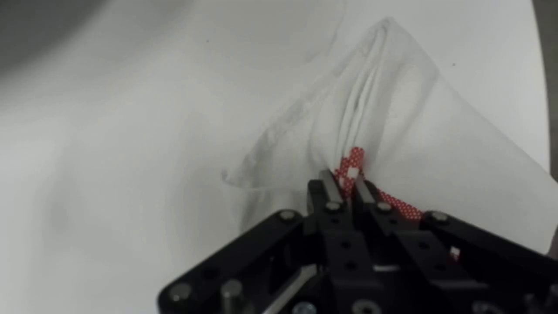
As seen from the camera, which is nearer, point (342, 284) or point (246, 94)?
point (342, 284)

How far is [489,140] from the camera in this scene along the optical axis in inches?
7.27

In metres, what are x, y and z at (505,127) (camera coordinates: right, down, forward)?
(0.149, -0.020, 0.211)

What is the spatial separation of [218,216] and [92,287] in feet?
0.277

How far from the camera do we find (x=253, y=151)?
0.189m

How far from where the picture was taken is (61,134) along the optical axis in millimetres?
183

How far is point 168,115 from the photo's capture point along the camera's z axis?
7.44 inches

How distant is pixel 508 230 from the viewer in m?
0.181

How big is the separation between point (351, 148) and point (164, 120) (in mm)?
109

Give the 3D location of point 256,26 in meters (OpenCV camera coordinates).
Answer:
(-0.014, -0.078, 0.190)

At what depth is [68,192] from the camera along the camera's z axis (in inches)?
7.28

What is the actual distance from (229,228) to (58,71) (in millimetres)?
132

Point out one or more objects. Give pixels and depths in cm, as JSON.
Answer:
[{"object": "towel", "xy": [405, 117], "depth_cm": 17.8}]

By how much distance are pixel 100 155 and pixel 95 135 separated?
1.2 centimetres

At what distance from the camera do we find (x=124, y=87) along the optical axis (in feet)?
0.606

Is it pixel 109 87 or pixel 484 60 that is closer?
pixel 109 87

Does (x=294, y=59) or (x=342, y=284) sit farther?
(x=294, y=59)

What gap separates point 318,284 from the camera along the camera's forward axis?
93mm
